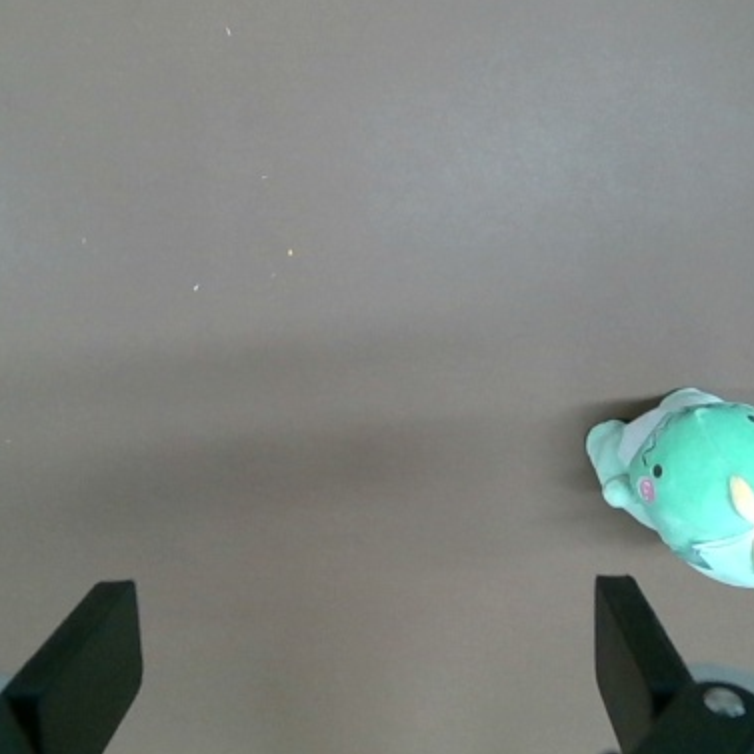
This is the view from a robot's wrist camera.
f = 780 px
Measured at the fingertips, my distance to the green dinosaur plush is 34.3 centimeters.
